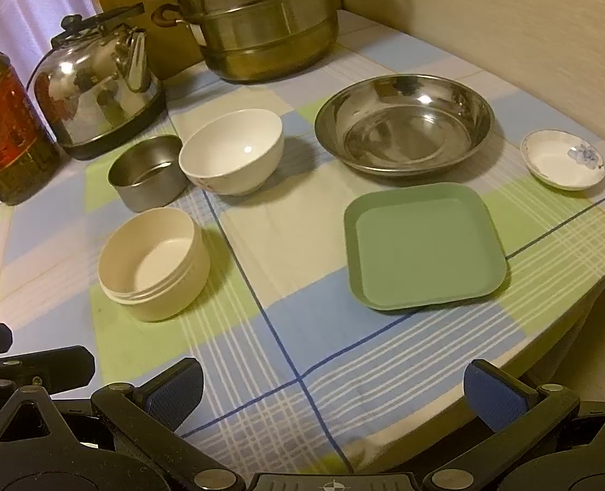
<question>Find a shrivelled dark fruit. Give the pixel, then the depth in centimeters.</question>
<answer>I can't see the shrivelled dark fruit here.</answer>
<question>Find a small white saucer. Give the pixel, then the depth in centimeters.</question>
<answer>563,158, 40.0 cm</answer>
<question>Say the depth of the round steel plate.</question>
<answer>The round steel plate sits about 48.8 cm away.</answer>
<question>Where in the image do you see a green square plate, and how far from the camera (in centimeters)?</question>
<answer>424,244, 36.7 cm</answer>
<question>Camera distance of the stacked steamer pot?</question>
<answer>The depth is 54.9 cm.</answer>
